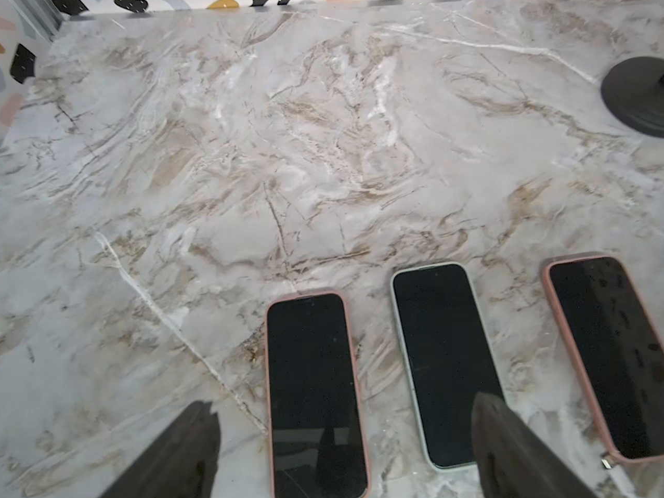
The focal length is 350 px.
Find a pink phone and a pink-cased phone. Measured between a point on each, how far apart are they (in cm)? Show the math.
Pink phone: pixel (319, 461), depth ≈ 25.9 cm
Pink-cased phone: pixel (586, 256), depth ≈ 33.6 cm
Gap across the image ≈ 28.5 cm
Depth gap = 33.6 − 25.9 = 7.7 cm
Straight-line distance = √(gap across the image² + depth gap²) = √(28.5² + 7.7²) = 29.5 cm
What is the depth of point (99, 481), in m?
0.27
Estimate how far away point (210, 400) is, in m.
0.29
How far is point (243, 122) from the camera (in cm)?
41.7
